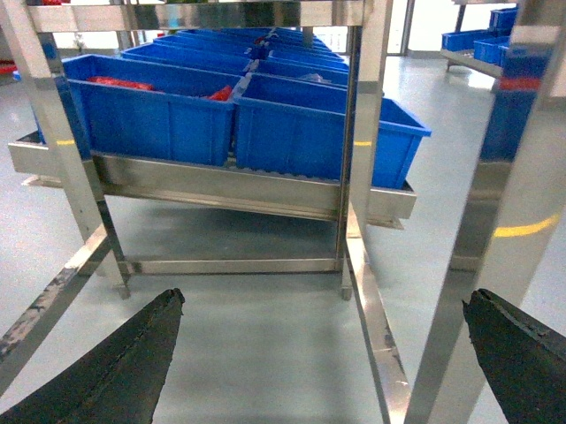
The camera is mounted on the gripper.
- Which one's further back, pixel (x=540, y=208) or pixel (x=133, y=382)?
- pixel (x=540, y=208)
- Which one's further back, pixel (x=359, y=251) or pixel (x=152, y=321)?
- pixel (x=359, y=251)
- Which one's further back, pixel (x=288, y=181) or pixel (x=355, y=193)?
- pixel (x=288, y=181)
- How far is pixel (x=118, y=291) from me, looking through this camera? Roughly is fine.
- 89 cm
